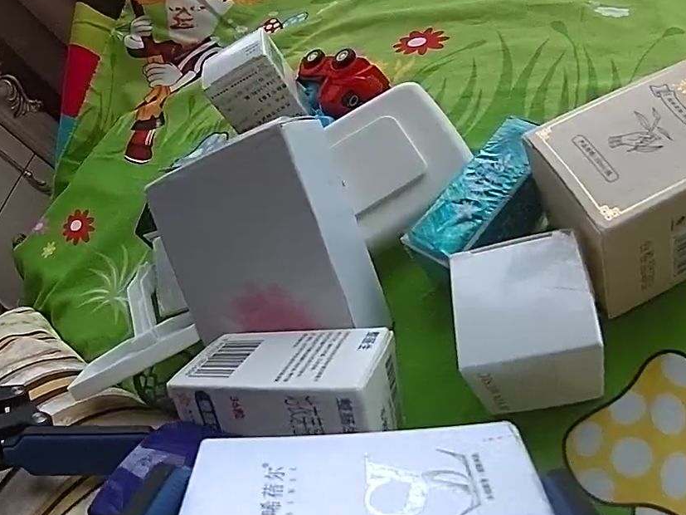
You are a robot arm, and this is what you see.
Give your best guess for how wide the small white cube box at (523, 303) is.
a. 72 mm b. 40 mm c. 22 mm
b
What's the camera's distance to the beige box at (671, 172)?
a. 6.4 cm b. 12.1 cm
b
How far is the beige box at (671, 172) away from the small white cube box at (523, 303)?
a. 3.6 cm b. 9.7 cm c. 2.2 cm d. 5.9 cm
d
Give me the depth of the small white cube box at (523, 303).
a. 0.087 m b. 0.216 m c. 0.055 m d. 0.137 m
d
